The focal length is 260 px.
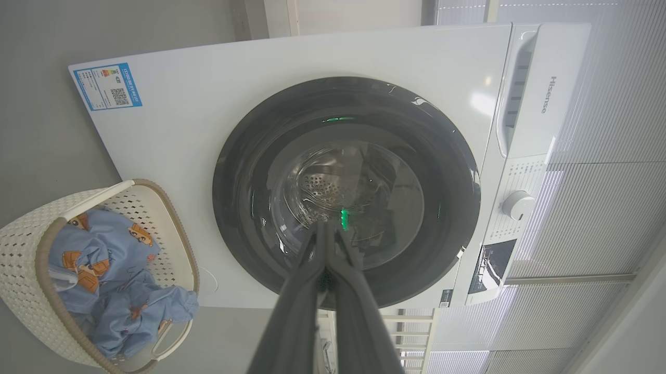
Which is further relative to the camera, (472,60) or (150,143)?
(150,143)

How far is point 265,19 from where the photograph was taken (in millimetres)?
941

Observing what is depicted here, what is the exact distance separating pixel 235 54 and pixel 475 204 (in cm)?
43.5

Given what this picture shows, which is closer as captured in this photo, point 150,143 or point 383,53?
point 383,53

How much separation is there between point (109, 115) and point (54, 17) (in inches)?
6.83

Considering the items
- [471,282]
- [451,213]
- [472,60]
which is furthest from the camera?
[471,282]

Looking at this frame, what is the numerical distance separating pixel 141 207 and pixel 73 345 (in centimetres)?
22.0

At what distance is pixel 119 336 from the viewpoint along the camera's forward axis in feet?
1.16

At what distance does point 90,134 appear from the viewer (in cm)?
44.4

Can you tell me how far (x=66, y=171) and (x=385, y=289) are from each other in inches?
23.89

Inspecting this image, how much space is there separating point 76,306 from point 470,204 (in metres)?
0.61

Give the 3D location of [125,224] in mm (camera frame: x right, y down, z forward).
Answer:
(-361, 76, 440)

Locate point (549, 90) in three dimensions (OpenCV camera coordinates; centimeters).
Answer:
(32.0, -13.4, 36.6)

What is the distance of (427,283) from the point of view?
50.0 cm

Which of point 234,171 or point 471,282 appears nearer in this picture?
point 234,171

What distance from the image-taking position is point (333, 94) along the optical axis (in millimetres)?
352

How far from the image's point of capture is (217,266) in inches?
22.84

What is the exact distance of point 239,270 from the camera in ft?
1.91

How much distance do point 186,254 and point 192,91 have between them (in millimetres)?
315

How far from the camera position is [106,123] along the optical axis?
1.409ft

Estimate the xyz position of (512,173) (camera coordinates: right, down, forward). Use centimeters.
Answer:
(30.6, -1.2, 42.8)

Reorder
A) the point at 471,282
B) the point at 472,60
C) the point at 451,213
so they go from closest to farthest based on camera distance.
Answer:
1. the point at 472,60
2. the point at 451,213
3. the point at 471,282

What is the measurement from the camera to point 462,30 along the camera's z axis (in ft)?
1.08
